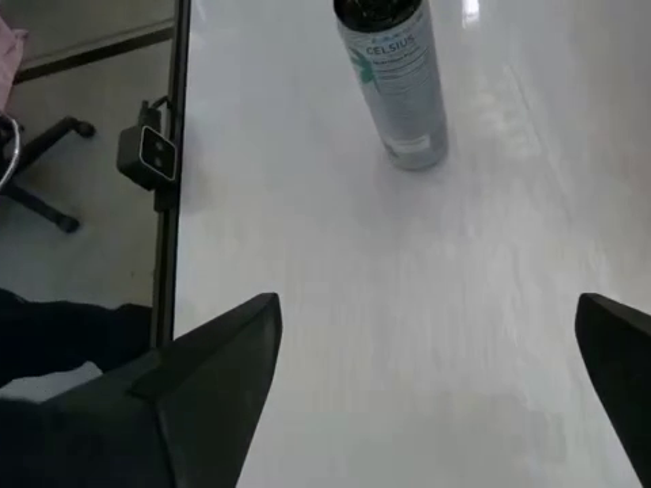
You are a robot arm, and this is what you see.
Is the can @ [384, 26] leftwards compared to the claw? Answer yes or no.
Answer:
yes
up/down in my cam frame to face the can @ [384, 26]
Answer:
up
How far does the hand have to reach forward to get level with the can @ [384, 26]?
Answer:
about 182 millimetres
